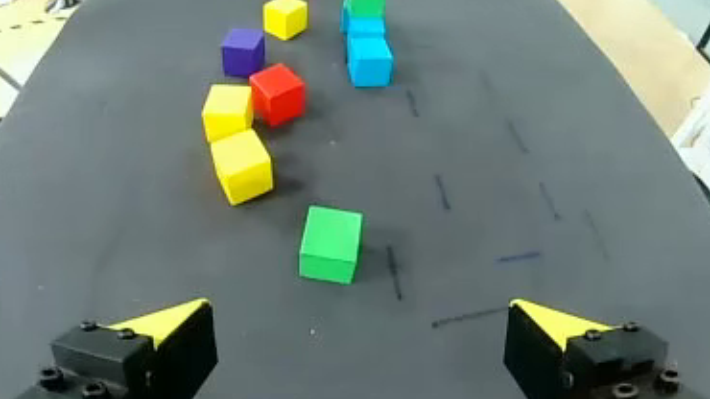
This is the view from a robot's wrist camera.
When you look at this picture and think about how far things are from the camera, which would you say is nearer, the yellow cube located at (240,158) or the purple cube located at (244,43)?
the yellow cube
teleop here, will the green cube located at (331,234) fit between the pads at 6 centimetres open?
yes
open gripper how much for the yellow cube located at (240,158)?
3.2 centimetres
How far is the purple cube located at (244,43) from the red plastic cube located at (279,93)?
7.1 centimetres
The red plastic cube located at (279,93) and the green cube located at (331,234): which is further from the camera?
the red plastic cube
